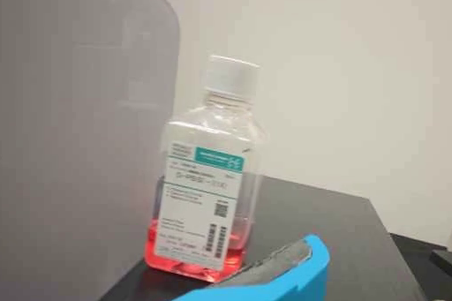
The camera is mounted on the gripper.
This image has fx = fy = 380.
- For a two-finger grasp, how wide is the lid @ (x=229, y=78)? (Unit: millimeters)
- My estimate is 36 millimeters.
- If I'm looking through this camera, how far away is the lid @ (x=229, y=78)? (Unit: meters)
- The lid @ (x=229, y=78) sits about 0.275 meters away.
